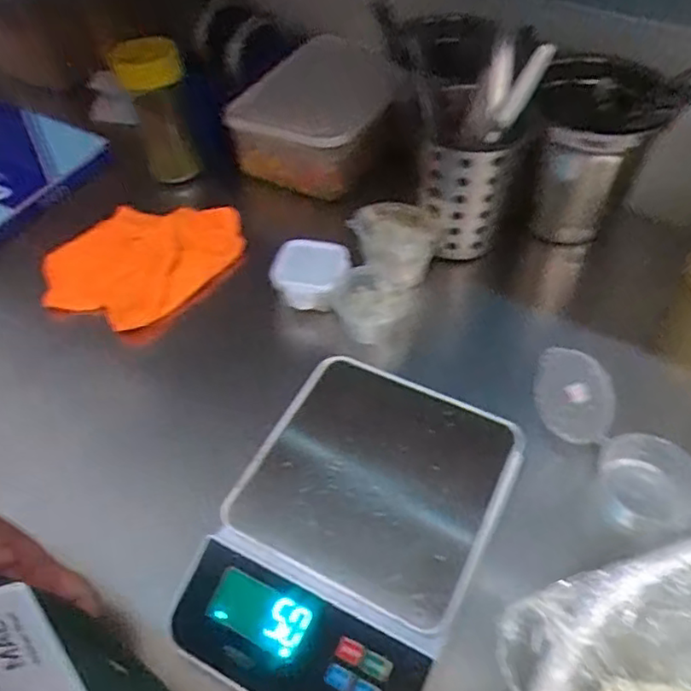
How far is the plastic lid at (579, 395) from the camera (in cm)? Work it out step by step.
Edge pixels: (574, 349), (574, 444)
Physical size ~ 6.6 cm
Size in the image = 444 - 349 = 95 px
Focal length ~ 610 px
Depth = focal length * physical size / size in the image = 610 * 6.6 / 95 = 42.4 cm
